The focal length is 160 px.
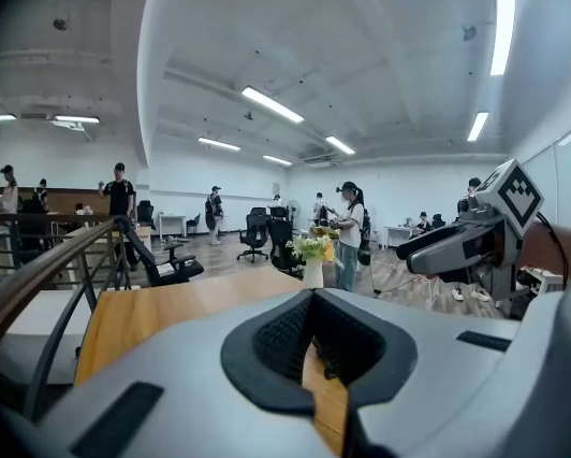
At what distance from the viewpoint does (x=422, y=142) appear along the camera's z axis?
132.06 inches

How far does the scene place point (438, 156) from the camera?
302.0 cm

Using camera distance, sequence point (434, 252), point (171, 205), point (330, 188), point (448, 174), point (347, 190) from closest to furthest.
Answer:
point (434, 252)
point (347, 190)
point (448, 174)
point (171, 205)
point (330, 188)

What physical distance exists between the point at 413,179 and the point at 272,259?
4859 mm

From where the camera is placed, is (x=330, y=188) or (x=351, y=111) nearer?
(x=351, y=111)

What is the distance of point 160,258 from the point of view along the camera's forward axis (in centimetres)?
308.6

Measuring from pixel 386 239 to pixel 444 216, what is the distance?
6.335ft

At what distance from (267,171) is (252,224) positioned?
418.8 centimetres

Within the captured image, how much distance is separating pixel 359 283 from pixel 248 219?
7.843 feet

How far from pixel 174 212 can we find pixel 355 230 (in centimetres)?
548.0

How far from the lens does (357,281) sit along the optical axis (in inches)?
105.42

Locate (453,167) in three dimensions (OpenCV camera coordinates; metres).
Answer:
(4.918, -1.725, 3.078)

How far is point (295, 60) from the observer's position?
1952mm

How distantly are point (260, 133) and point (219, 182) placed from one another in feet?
7.47

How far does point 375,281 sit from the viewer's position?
2586mm

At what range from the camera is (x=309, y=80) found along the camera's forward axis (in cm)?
241.1

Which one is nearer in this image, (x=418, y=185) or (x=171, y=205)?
(x=418, y=185)

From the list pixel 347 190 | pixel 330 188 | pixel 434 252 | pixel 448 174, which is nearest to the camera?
pixel 434 252

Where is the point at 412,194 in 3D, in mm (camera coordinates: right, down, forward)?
(3910, -1018, 4027)

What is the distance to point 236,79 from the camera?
2.42 meters

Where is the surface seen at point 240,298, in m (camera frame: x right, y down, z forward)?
(-0.213, 0.328, 0.744)

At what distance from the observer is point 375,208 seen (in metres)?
4.86

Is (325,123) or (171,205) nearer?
(325,123)
